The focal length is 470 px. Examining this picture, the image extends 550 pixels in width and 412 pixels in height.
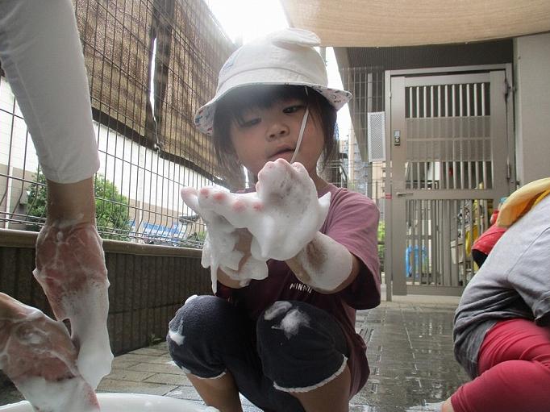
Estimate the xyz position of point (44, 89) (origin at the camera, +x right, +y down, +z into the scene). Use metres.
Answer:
(-0.37, -0.19, 0.75)

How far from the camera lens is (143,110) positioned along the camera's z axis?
7.45 feet

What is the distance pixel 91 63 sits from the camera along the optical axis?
188cm

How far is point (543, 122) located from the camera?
14.8 ft

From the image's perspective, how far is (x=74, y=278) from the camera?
804 millimetres

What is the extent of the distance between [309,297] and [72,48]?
0.70m

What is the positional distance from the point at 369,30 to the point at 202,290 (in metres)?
2.78

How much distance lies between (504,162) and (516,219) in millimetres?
4072

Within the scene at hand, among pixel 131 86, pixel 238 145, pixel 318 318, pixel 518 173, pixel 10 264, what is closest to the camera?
pixel 318 318

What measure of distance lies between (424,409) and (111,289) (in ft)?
4.44

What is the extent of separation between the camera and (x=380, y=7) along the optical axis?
3.87 m

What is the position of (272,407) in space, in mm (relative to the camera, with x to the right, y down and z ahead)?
(-7, 486, 1120)

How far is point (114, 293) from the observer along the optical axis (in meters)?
2.07

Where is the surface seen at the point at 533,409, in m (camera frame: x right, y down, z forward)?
(0.52, 0.41, 0.93)

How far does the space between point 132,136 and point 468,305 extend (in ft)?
5.33

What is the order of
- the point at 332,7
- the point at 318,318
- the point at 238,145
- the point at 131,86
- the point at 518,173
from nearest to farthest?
the point at 318,318
the point at 238,145
the point at 131,86
the point at 332,7
the point at 518,173

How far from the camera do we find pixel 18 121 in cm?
149

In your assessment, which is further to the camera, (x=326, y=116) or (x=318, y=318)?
(x=326, y=116)

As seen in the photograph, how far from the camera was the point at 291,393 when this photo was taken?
0.98 metres

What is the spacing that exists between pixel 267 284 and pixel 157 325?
1554 mm

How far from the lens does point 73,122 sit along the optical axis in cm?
78

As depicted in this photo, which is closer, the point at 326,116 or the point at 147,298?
the point at 326,116

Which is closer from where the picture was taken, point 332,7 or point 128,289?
point 128,289
